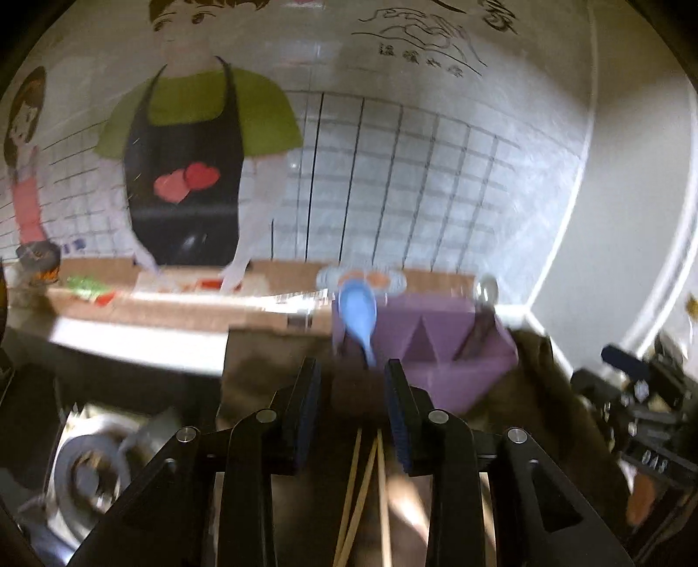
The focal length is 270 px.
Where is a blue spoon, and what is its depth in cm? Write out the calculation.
Position in the image: (357, 300)
Opposite edges: (343, 323), (375, 323)
Apparent span = 375 - 343 = 32 px
Real span ≈ 3.1 cm
Depth = focal length × real span / apparent span = 270 × 3.1 / 32 = 26.2 cm
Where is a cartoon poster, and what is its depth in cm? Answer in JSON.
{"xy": [183, 132], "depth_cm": 20.6}
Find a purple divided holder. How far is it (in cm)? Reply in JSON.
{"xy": [420, 329], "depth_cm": 28.0}
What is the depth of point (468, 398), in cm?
26.8
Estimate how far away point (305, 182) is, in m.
0.264
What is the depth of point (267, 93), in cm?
20.0
